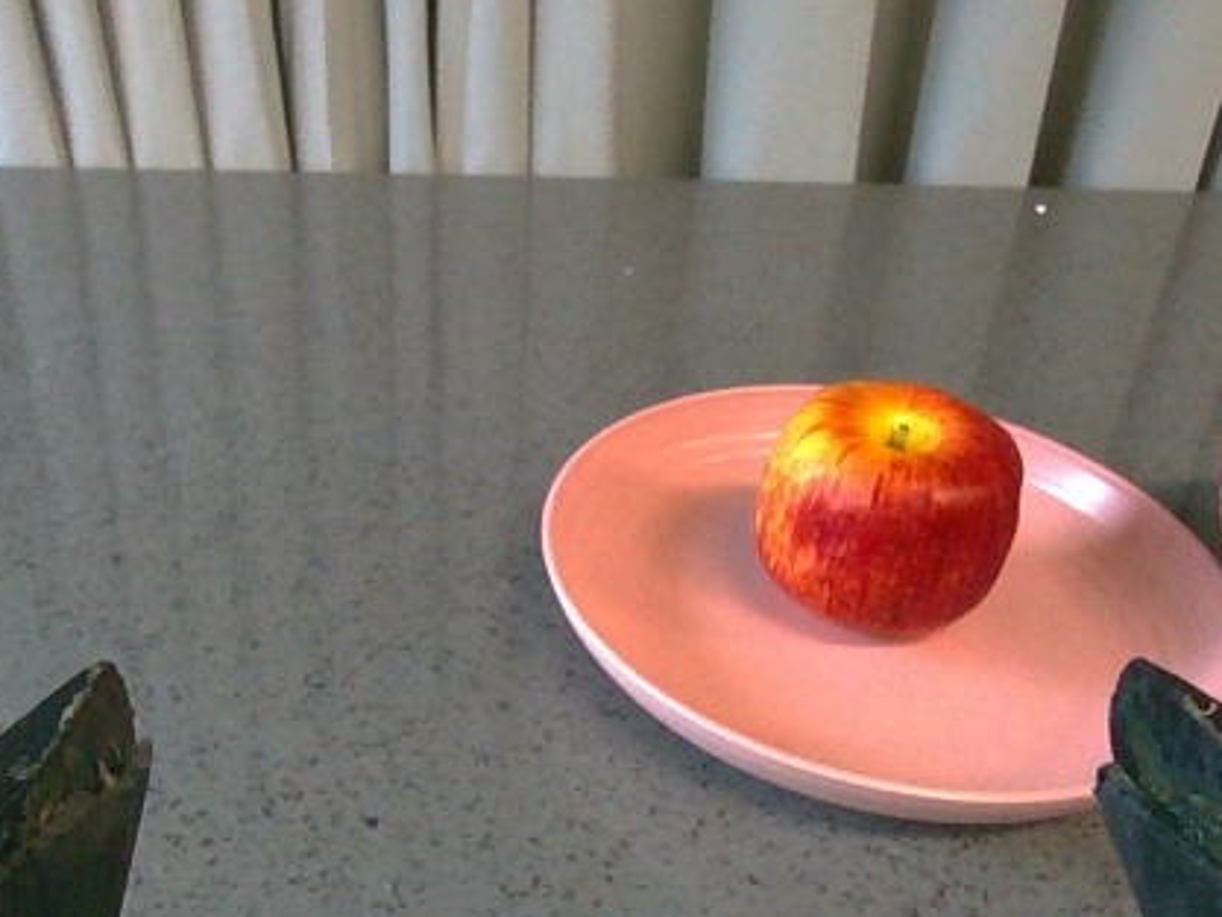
How wide does the hand have to open to take the apple? Give it in inches. Reply in plain English.

The apple is roughly 2.6 inches across.

Compute the depth of the apple in camera coordinates. Give it in inches. Reply in plain English.

The distance between the lens and the apple is 11.9 inches.

What's the range from the camera to the wide pink plate? Give it in inches. Reply in plain English.

The estimated depth of the wide pink plate from the camera is 12.2 inches.

